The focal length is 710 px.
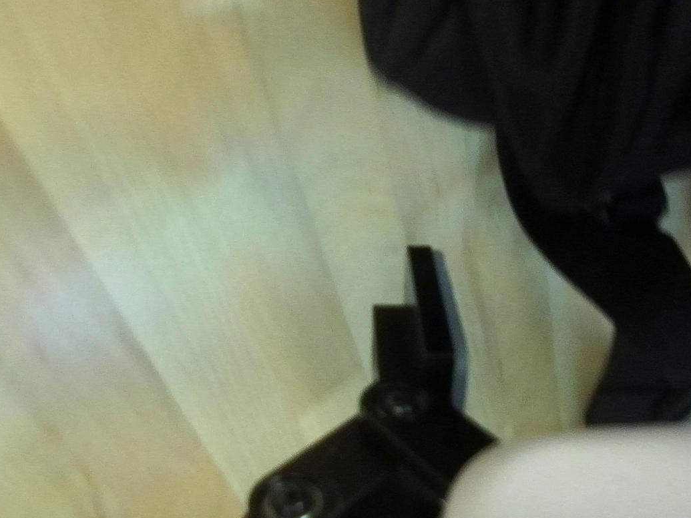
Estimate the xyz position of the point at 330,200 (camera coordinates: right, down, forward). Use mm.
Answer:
(-4, -16, 197)

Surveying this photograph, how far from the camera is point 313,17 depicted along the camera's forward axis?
0.560 feet

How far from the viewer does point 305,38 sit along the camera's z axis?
17.2 centimetres

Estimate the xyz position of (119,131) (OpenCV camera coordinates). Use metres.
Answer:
(-0.050, -0.028, 0.157)

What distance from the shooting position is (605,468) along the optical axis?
7.4 cm

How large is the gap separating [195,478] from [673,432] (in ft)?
0.537

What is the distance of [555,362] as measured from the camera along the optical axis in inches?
11.80

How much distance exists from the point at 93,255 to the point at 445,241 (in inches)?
4.42

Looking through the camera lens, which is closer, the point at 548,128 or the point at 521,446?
the point at 521,446

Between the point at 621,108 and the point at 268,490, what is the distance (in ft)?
0.334

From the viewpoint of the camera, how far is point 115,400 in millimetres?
185

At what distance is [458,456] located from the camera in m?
0.094

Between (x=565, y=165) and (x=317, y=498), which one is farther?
(x=565, y=165)

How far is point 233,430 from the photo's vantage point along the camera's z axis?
213mm

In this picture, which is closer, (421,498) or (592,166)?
(421,498)

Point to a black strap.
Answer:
(649, 306)

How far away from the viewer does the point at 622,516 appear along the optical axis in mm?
70

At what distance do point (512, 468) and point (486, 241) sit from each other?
171mm
